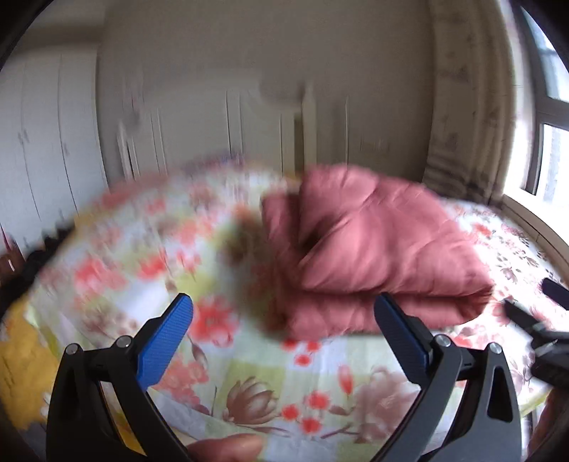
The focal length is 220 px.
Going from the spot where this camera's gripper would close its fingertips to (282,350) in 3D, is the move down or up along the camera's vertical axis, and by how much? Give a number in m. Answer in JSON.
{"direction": "down", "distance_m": 0.078}

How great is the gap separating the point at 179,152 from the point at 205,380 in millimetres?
1541

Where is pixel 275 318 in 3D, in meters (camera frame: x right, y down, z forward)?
(-0.010, 0.090, 0.228)

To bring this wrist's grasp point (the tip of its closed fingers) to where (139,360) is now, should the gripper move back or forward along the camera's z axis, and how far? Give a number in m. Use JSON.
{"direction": "back", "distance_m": 0.073}

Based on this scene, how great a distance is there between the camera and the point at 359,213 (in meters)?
0.208

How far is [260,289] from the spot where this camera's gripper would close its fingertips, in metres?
0.143

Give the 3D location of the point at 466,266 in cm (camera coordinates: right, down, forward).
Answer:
(17.7, 3.1, 15.9)

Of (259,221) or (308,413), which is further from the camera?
(259,221)

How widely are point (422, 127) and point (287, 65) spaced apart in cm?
85.8

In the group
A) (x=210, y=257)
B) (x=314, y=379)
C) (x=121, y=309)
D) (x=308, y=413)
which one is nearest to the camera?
(x=308, y=413)

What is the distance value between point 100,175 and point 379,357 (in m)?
2.616

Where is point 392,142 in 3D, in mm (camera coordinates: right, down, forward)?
(631, -541, 1099)

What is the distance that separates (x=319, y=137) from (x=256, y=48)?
69.0 centimetres

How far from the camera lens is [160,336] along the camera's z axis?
75 millimetres

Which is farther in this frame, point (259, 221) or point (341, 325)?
point (259, 221)

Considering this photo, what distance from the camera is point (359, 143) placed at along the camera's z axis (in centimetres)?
114.7

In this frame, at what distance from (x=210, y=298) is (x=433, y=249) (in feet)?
0.819

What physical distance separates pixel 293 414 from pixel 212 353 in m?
0.099

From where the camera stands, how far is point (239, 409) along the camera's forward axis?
0.463ft

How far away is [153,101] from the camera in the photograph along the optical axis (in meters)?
1.197

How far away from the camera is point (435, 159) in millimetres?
846

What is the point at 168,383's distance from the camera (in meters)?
0.154

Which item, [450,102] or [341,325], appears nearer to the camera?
[341,325]

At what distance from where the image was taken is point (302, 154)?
1224 mm

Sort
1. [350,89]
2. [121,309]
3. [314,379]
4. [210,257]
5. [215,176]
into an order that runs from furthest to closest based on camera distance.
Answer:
[350,89] > [215,176] > [210,257] > [121,309] > [314,379]

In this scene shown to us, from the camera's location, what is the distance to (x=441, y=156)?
0.809 meters

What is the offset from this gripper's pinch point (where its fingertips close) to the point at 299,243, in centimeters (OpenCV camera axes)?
(1.5, -2.6, 8.1)
